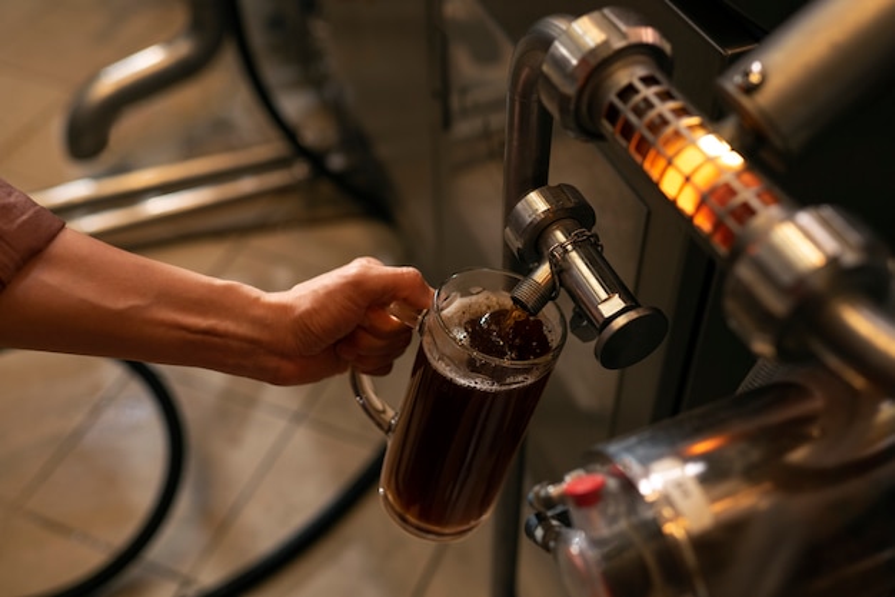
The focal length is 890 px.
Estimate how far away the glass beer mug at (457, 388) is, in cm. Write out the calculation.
Edges: (515, 274), (402, 528)
Physical size ≈ 19.9 cm
Apparent size = √((515 - 402)² + (528 - 274)²) = 278 px
Depth = focal length × physical size / apparent size = 890 × 19.9 / 278 = 63.7 cm
